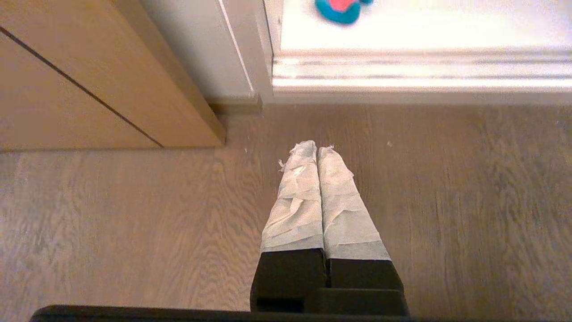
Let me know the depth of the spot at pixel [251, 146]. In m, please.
0.712
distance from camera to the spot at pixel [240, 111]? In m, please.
0.729
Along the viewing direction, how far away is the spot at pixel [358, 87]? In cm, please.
67.4
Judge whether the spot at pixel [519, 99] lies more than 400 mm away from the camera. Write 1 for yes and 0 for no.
1
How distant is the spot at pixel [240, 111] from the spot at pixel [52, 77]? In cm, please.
38.1
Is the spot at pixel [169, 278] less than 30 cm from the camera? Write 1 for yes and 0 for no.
0
